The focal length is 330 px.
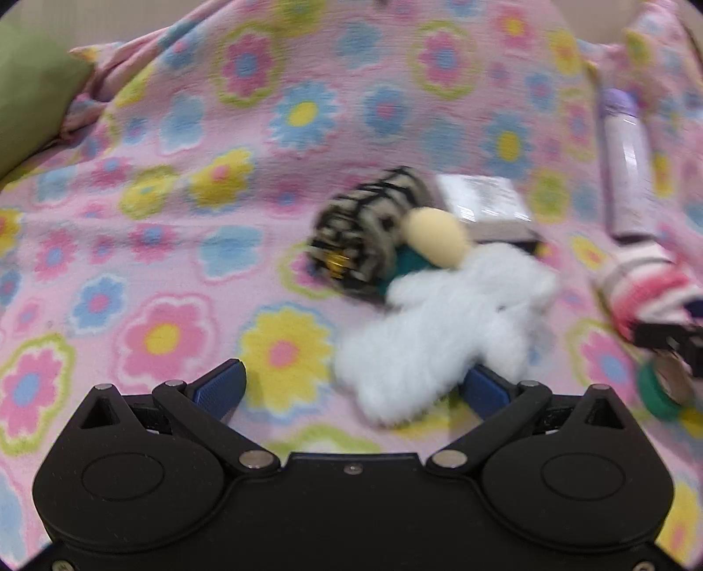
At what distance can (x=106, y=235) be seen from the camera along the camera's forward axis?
19.4 cm

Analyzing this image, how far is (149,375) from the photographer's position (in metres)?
0.136

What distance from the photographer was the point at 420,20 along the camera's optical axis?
8.81 inches

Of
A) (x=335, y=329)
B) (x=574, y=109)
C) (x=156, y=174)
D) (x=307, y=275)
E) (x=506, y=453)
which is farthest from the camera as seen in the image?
(x=574, y=109)

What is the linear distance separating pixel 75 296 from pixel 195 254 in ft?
0.315

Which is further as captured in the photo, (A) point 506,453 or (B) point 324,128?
(B) point 324,128

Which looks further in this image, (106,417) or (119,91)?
(119,91)

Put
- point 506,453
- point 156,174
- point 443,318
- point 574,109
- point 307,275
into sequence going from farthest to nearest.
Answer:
point 574,109 > point 156,174 > point 307,275 > point 443,318 > point 506,453

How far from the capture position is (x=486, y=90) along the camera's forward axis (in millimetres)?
247

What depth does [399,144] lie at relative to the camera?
0.842ft

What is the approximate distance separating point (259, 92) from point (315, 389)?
251mm

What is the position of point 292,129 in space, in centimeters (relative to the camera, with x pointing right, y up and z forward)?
(-5.2, 13.0, 24.6)

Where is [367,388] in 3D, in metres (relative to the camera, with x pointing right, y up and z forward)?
(0.006, -0.043, 0.132)

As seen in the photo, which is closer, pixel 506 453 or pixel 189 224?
pixel 506 453

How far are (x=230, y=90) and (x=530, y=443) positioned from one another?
0.317 m

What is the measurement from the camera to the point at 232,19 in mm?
204

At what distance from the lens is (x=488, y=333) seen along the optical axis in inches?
4.99

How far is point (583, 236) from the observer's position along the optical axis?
27.6cm

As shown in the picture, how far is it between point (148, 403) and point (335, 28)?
30.7cm

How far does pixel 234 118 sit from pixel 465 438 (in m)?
0.293

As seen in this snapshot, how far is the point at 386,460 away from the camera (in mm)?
60

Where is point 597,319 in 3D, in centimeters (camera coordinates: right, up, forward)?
(17.7, -2.5, 18.9)

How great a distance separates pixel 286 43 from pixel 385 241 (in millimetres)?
215
